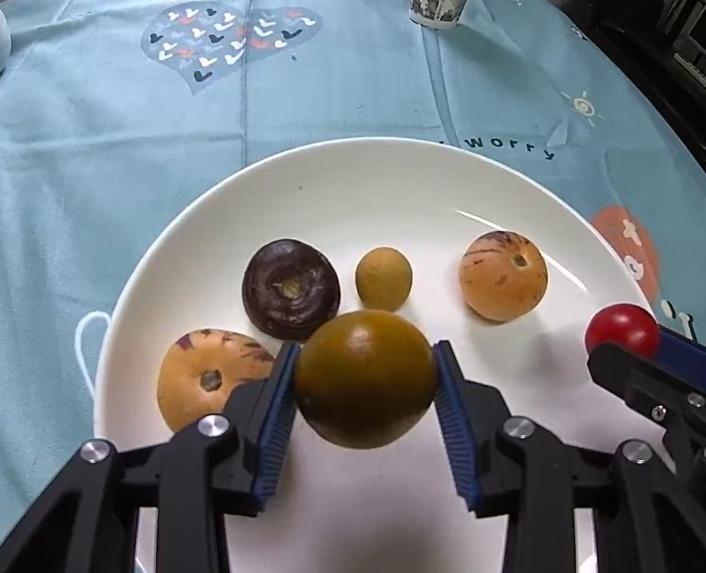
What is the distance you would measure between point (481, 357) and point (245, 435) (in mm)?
130

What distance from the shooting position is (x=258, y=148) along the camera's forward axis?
22.9 cm

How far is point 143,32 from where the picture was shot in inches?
11.04

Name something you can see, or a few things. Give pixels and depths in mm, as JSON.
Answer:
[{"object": "round fruit", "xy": [364, 379], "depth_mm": 98}]

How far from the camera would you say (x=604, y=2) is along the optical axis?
76.1cm

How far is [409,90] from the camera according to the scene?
0.277 metres

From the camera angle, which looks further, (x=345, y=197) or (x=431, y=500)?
(x=345, y=197)

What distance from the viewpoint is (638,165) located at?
27.0cm

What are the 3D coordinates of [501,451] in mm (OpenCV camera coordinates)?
(30, 35, 76)

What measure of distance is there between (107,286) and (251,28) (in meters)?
0.256

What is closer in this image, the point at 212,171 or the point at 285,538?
the point at 285,538

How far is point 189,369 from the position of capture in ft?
0.423

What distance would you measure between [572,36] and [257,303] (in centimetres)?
47.3

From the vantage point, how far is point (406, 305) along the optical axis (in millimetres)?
188

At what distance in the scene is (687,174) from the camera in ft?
0.887

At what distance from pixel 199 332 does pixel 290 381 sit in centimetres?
5.0

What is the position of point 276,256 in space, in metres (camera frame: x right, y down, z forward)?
(-0.031, -0.012, 0.163)

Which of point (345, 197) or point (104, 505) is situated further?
point (345, 197)
